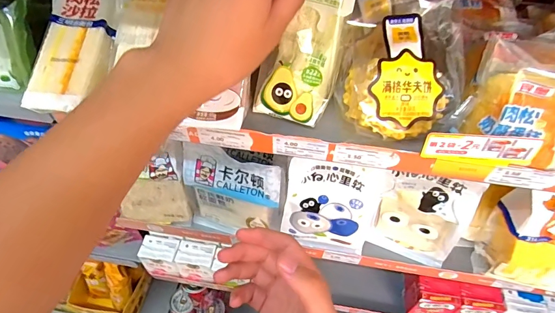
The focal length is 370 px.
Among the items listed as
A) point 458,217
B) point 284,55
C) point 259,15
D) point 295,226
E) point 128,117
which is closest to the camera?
point 128,117

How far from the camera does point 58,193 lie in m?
0.202

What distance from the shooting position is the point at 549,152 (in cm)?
31.6

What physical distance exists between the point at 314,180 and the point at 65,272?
0.292 metres

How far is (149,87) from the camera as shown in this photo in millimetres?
231

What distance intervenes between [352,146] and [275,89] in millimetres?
93

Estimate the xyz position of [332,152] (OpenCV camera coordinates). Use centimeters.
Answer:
(5.3, -0.3, 35.5)

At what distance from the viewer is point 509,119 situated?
0.298 metres

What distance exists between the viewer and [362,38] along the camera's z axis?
0.373 meters

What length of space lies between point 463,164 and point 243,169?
253 millimetres

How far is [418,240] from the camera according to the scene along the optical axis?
52.5 centimetres

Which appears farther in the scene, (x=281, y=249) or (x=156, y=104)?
(x=281, y=249)

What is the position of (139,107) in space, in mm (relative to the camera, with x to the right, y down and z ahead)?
(-85, -30, 226)

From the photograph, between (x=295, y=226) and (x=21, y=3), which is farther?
(x=295, y=226)

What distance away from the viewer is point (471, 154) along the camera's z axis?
322 millimetres

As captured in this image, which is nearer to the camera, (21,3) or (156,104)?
(156,104)

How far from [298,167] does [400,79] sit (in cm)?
15.4

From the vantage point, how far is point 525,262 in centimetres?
45.6

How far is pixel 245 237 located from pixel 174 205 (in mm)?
249

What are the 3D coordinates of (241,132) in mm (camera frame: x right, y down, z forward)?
(-34, -23, 356)

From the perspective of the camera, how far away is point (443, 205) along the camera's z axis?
443mm

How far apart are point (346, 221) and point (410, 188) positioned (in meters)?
0.090

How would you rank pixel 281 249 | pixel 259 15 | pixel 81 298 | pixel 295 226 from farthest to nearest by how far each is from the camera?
pixel 81 298
pixel 295 226
pixel 281 249
pixel 259 15
